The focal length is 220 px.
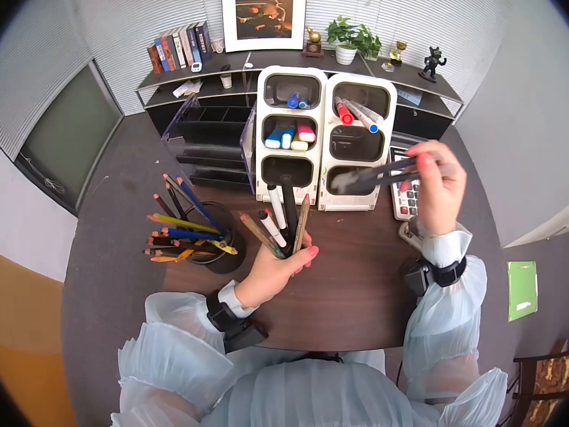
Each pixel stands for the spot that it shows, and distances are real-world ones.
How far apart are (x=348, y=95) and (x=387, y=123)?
0.111m

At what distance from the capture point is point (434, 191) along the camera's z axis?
173mm

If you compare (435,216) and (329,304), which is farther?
(329,304)

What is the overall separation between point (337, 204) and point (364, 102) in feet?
0.655

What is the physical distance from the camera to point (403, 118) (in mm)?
1915

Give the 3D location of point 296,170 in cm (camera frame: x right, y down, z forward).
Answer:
(2.3, -7.9, 39.8)

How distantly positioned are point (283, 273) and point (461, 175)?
0.797 ft

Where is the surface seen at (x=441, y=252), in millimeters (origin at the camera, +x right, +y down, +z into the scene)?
(190, 48, 213)

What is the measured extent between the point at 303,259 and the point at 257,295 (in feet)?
0.256

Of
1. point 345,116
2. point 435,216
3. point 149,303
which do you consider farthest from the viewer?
point 149,303

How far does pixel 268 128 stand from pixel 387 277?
13.93 inches

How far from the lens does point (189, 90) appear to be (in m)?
1.107

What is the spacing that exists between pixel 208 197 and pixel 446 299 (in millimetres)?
452

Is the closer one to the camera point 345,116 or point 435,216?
point 435,216

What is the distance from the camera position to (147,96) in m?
1.170

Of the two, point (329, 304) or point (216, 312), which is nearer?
point (216, 312)

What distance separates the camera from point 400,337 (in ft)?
0.962

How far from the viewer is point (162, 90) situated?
1.168 metres

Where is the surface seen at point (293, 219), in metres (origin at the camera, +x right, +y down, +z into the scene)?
(0.011, 0.007, 0.273)

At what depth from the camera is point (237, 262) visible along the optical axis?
0.355m

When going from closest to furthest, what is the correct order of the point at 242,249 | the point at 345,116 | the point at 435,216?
1. the point at 435,216
2. the point at 345,116
3. the point at 242,249

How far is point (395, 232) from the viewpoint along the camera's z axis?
14.97 inches

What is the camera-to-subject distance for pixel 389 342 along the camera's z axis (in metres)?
0.291
